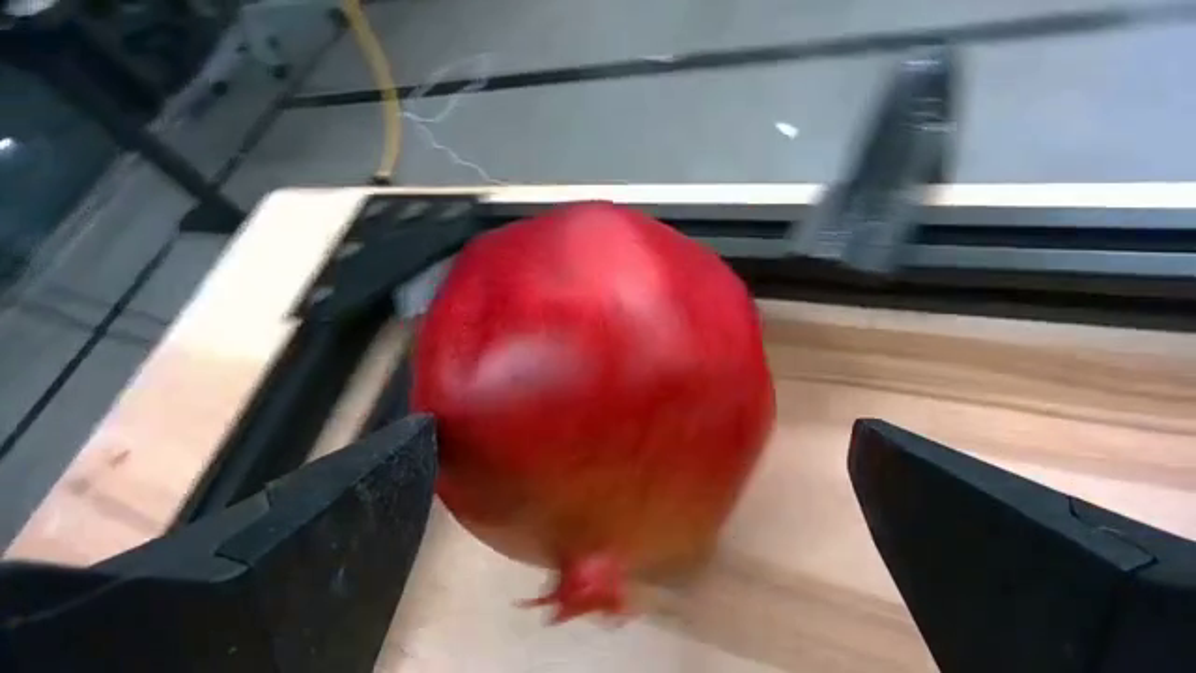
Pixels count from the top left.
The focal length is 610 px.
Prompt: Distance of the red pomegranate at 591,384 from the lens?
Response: It's roughly 9.8 centimetres from the lens.

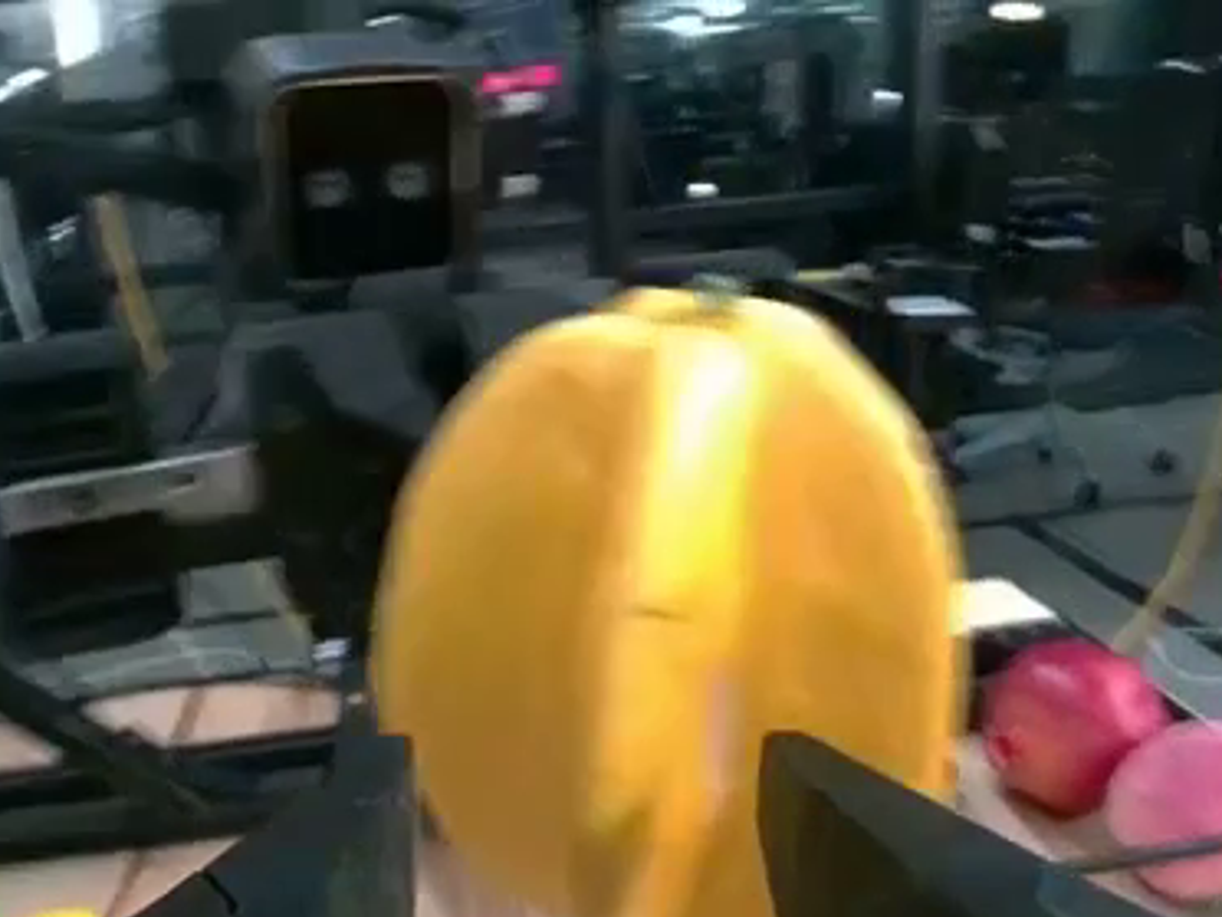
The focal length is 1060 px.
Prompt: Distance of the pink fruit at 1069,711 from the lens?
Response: It's roughly 48.0 centimetres from the lens.

